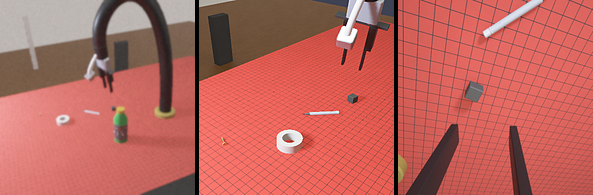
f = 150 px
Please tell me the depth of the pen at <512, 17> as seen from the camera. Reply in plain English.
Relative to the camera, the pen at <512, 17> sits at a depth of 0.171 m.
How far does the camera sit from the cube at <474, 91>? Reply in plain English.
The cube at <474, 91> is at a depth of 0.201 m.
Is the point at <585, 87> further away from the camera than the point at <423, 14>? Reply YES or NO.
YES.
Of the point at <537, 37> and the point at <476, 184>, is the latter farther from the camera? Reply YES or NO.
YES.
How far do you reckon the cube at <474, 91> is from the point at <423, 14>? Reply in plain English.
The distance of the cube at <474, 91> from the point at <423, 14> is about 0.105 m.
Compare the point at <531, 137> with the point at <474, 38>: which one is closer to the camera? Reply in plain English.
From the camera's viewpoint, the closer of the point at <531, 137> and the point at <474, 38> is the point at <474, 38>.
